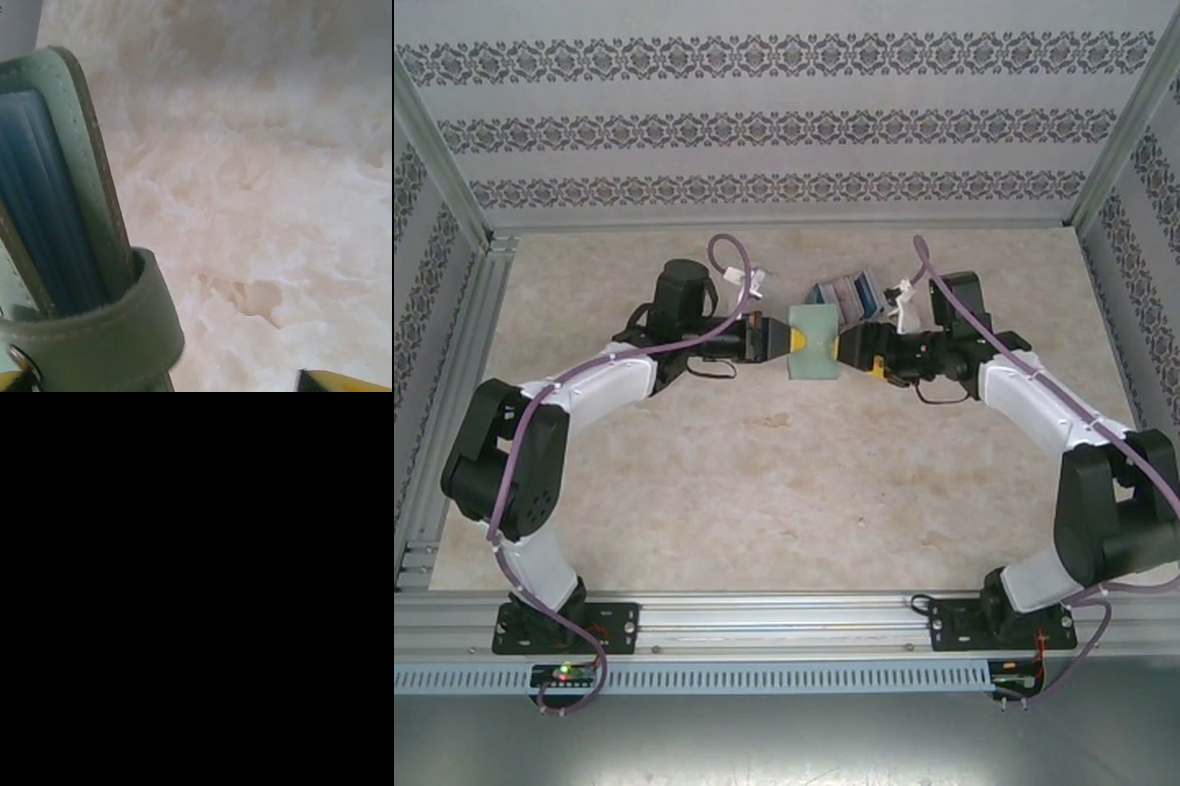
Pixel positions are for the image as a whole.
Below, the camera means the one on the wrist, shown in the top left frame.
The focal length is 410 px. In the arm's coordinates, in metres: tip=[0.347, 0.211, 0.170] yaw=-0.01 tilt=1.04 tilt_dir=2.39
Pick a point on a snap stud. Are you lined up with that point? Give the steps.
Snap stud: at (22, 358)
Going straight down, the gripper lands at: (166, 390)
Gap right in the image ≈ -0.009 m
Gap up in the image ≈ 0.009 m
Image right, in the arm's axes = (cos(yaw), sin(yaw)) = (cos(-0.01), sin(-0.01)) = (1.000, -0.010)
Image up, in the arm's axes = (-sin(yaw), cos(yaw)) = (0.010, 1.000)
Move = gap right × image right + gap up × image up = -0.009 × (1.000, -0.010) + 0.009 × (0.010, 1.000) = (-0.009, 0.009) m
Target = tip + move = (0.347, 0.211) + (-0.009, 0.009) = (0.338, 0.220) m
Length of the move = √((-0.009)² + 0.009²) = 0.013 m
Lined up (within 0.02 m)? 0.013 < 0.02, so yes
